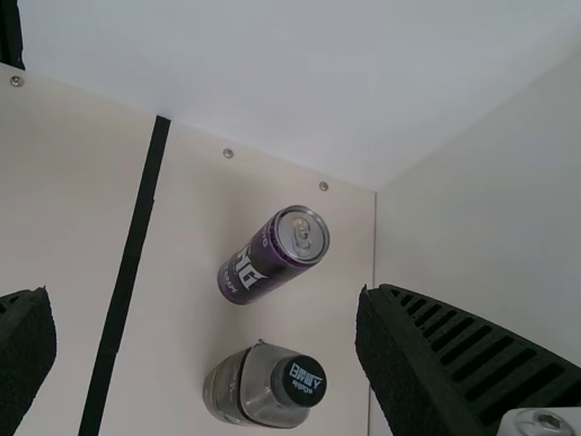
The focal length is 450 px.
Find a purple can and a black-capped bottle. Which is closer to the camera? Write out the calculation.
Purple can: at (290, 243), depth ~ 38.0 cm
Black-capped bottle: at (267, 384), depth ~ 34.1 cm
Depths: 34.1 < 38.0
Answer: black-capped bottle
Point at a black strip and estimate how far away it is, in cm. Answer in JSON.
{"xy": [0, 19], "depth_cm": 44.5}
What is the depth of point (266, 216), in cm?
56.0
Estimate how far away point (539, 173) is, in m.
0.397
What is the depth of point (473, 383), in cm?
7.5
